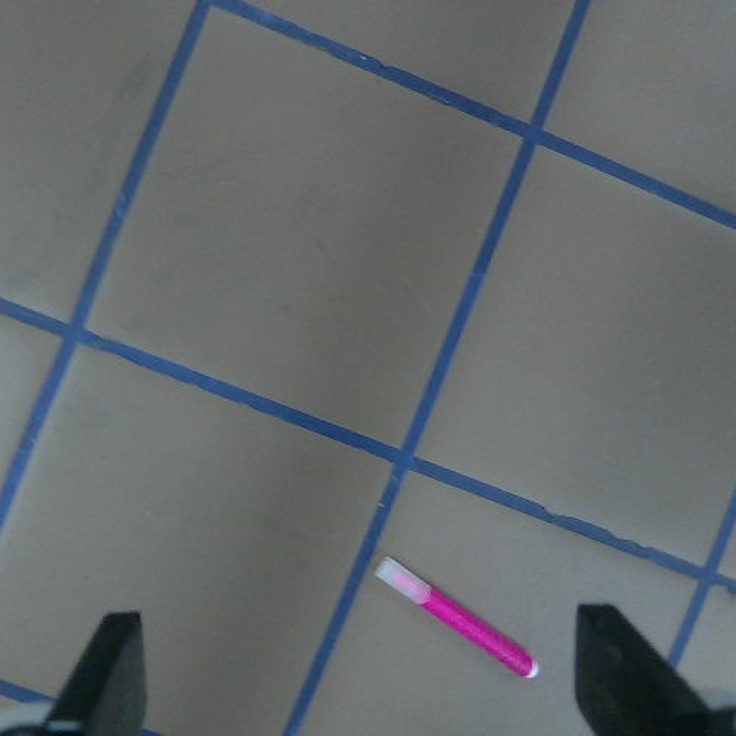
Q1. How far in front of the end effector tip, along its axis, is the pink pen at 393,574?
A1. 31.7 cm.

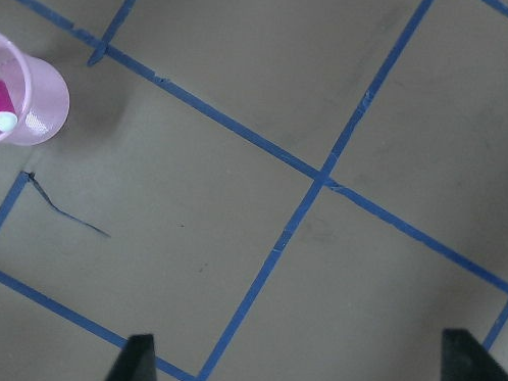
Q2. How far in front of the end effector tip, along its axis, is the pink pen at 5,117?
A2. 18.6 cm.

